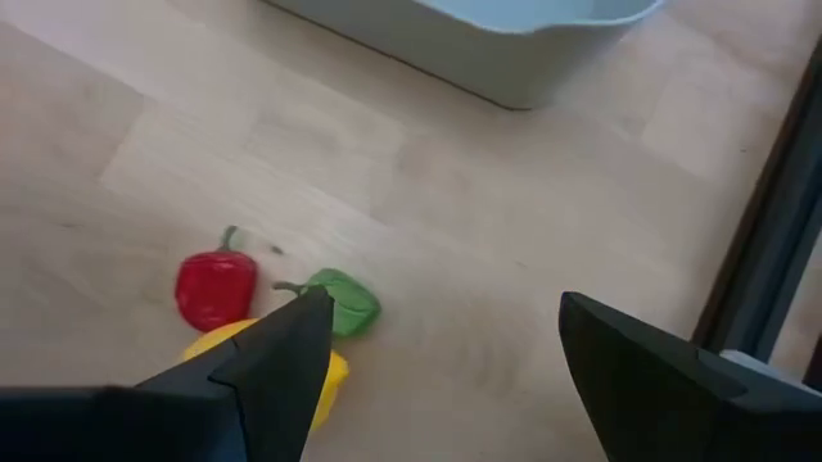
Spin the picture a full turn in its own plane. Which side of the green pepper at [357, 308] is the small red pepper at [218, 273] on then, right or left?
left
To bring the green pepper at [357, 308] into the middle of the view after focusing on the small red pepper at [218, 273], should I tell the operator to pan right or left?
right
